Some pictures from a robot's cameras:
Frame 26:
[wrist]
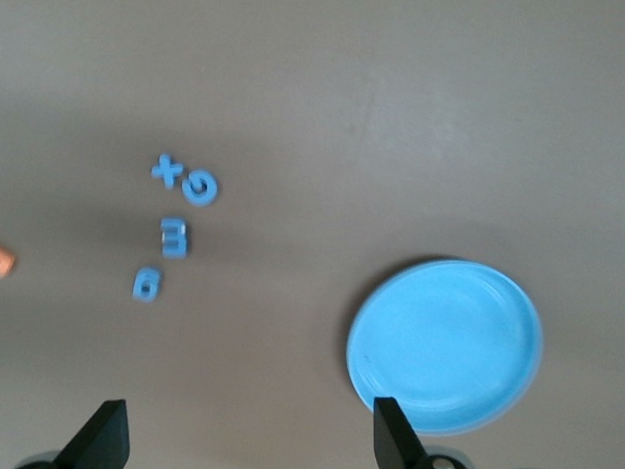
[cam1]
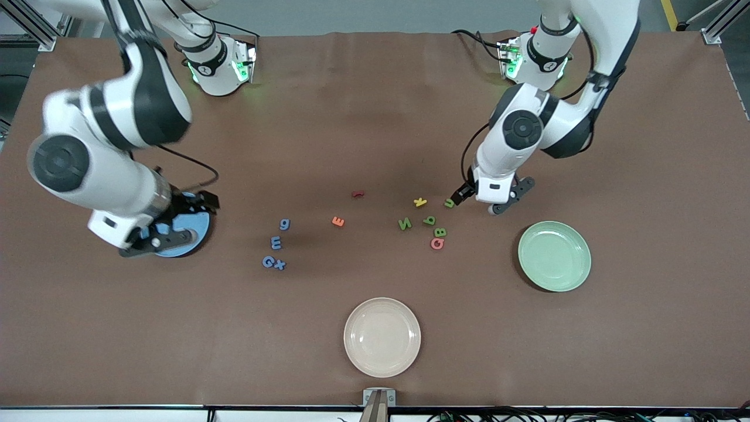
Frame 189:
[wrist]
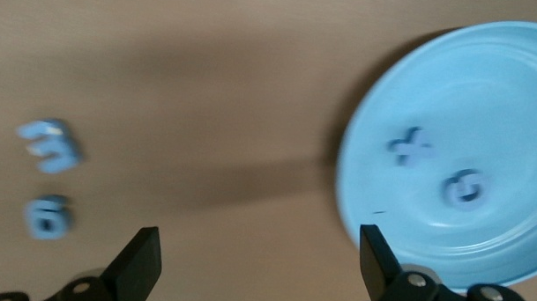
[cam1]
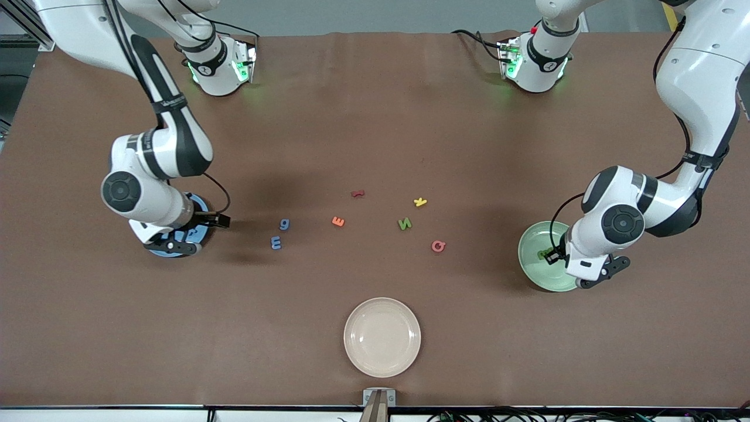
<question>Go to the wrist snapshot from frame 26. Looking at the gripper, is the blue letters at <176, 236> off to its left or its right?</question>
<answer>left</answer>
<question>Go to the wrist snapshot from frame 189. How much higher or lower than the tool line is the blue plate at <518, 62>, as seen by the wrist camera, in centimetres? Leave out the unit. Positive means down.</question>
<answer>-8.2</answer>
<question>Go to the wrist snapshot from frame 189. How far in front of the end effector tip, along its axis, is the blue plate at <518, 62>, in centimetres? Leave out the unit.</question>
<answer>7.1</answer>
